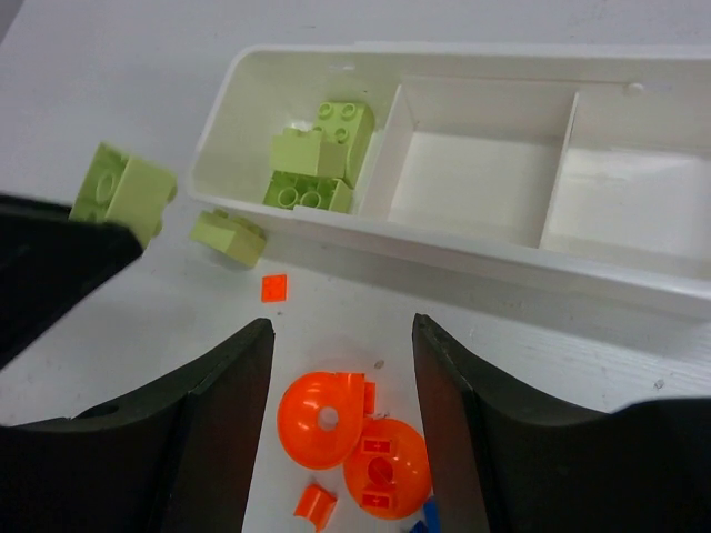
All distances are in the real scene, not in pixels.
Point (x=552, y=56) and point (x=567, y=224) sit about 80 millimetres from each other.
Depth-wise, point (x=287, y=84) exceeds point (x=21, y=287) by 132 millimetres.
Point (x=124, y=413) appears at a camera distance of 71 millimetres.
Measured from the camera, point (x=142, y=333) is 299 millimetres away.
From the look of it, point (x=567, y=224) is 219 millimetres from the camera.
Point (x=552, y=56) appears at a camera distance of 184 millimetres.
